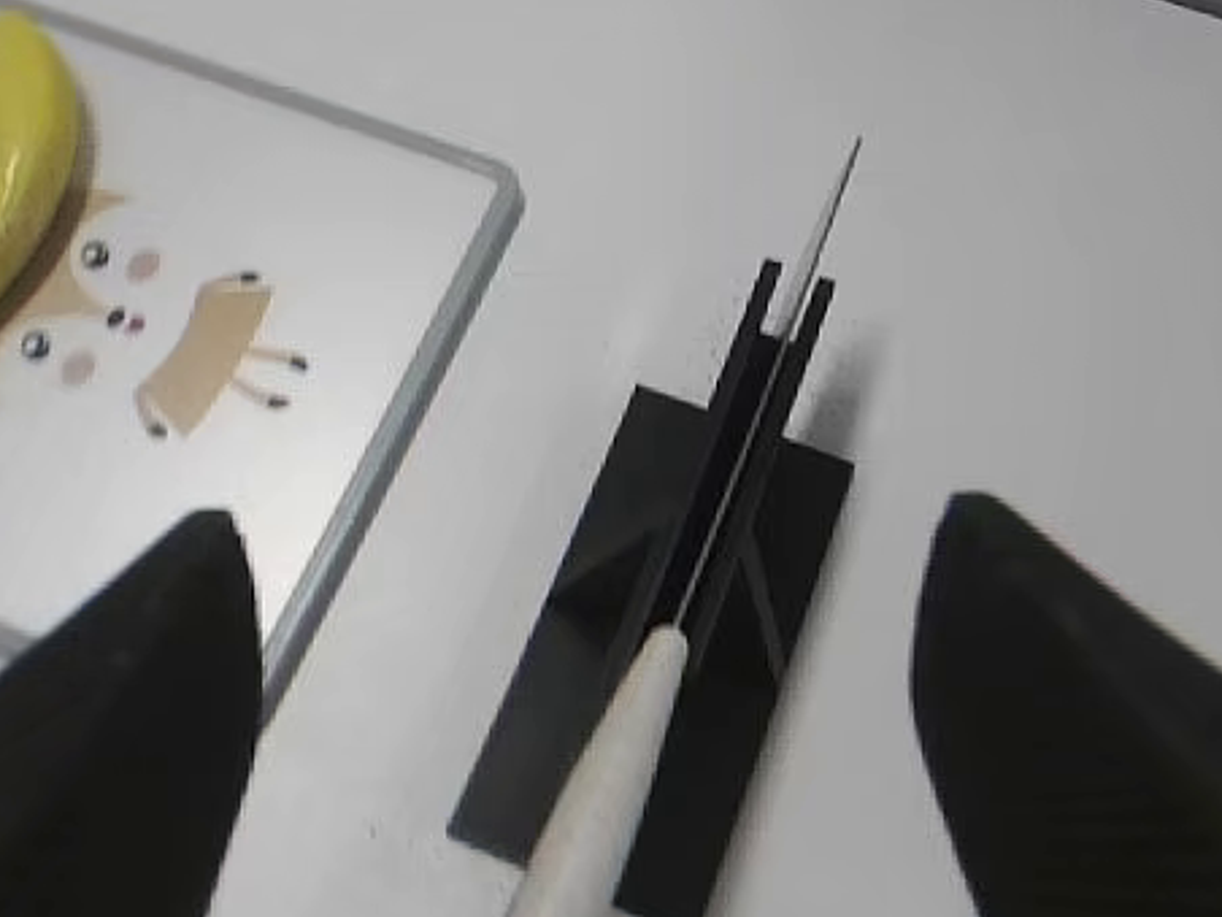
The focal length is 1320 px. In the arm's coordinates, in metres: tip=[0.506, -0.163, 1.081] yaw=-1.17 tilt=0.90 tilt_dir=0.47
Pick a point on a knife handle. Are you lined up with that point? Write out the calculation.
Knife handle: pixel (601, 820)
Where the gripper would land if it went straight down: (664, 889)
Gap right in the picture ≈ -0.009 m
Gap up in the picture ≈ 0.002 m
Picture right, in the arm's axes = (cos(yaw), sin(yaw)) = (cos(-1.17), sin(-1.17)) = (0.390, -0.921)
Picture up, in the arm's axes = (-sin(yaw), cos(yaw)) = (0.921, 0.390)
Move = gap right × picture right + gap up × picture up = -0.009 × (0.390, -0.921) + 0.002 × (0.921, 0.390) = (-0.002, 0.009) m
Target = tip + move = (0.506, -0.163) + (-0.002, 0.009) = (0.504, -0.154) m
Length of the move = √((-0.002)² + 0.009²) = 0.009 m
Lined up (within 0.02 m)? 0.009 < 0.02, so yes
